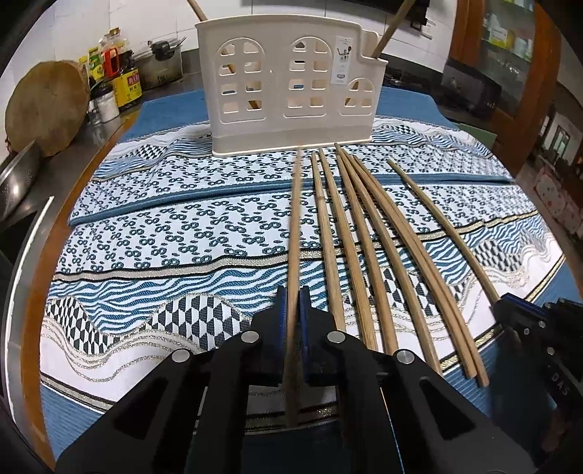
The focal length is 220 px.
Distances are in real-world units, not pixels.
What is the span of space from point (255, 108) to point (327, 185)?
3.99 inches

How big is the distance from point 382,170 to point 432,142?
164 millimetres

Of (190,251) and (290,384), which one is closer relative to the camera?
(290,384)

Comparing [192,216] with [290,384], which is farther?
[192,216]

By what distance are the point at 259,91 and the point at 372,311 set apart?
0.651 feet

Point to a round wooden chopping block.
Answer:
(47, 109)

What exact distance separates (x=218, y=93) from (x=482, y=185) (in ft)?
1.135

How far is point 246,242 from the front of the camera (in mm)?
153

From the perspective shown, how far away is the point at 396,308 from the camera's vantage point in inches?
4.96

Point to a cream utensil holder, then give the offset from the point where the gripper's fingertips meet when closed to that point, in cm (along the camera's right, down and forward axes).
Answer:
(291, 84), offset (-0.2, -17.3, 4.1)

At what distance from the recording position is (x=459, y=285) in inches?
5.36

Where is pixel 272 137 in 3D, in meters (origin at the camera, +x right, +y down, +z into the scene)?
(-0.022, -0.100, 0.214)

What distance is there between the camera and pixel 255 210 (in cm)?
17.2

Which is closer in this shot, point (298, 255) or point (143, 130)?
point (298, 255)

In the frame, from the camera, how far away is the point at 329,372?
6.4 centimetres

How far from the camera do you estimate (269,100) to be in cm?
18.1

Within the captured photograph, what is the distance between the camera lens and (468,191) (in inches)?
8.41

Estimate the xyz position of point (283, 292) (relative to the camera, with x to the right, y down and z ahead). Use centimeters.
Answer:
(-0.6, 3.1, 11.8)

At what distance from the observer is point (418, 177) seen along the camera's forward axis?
21.3 centimetres
